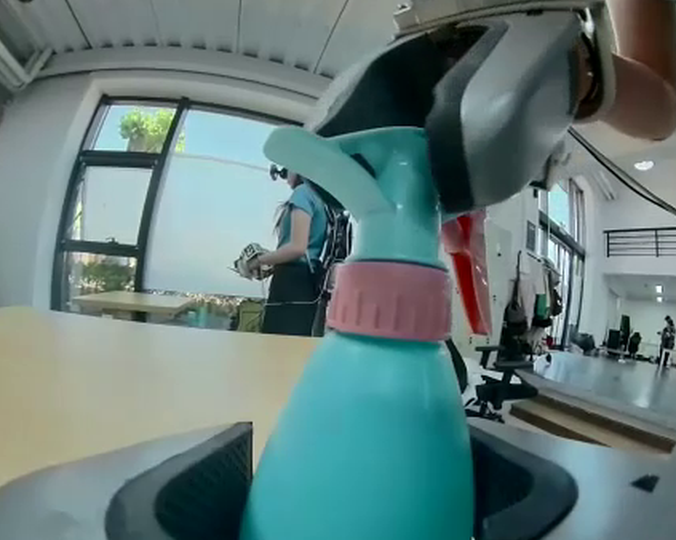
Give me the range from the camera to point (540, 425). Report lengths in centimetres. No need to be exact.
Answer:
The camera is 154 centimetres from point (540, 425).
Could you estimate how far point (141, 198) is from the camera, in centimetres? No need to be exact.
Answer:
188 centimetres.
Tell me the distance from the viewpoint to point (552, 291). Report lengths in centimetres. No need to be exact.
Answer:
Estimated at 276 centimetres.
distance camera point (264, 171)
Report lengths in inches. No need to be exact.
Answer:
The depth is 91 inches.
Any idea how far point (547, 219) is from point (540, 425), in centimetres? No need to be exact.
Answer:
415 centimetres or so.
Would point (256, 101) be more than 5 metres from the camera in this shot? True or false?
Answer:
false
